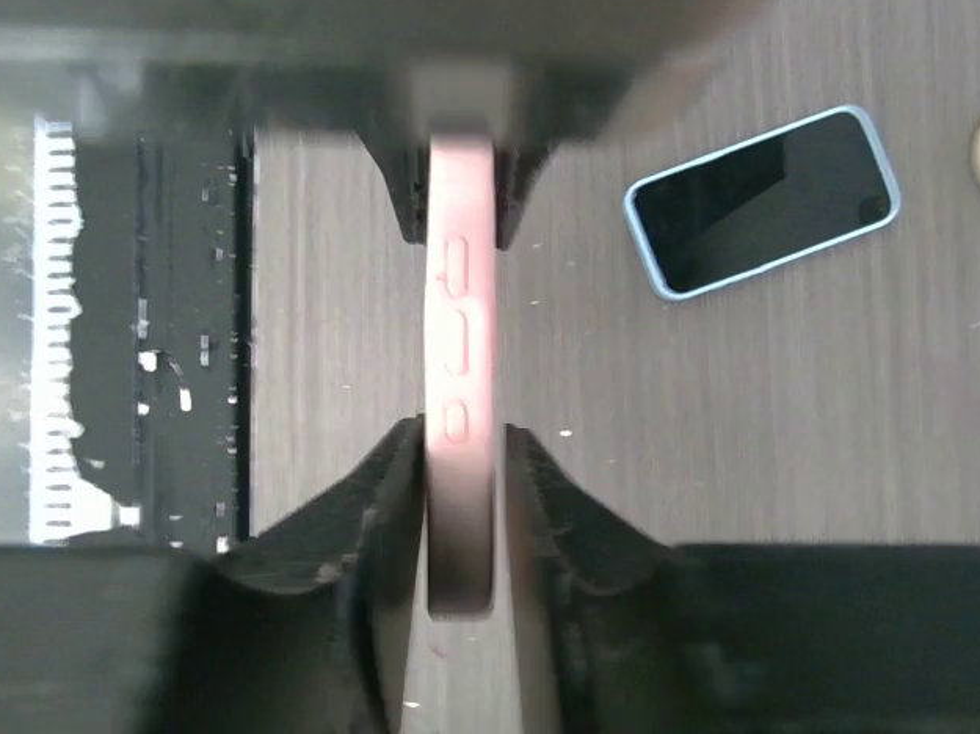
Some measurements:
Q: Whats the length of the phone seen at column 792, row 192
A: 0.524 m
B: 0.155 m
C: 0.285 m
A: B
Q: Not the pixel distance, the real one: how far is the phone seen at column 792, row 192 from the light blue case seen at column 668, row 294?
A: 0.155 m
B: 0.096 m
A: B
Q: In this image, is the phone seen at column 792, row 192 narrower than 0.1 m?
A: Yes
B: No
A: A
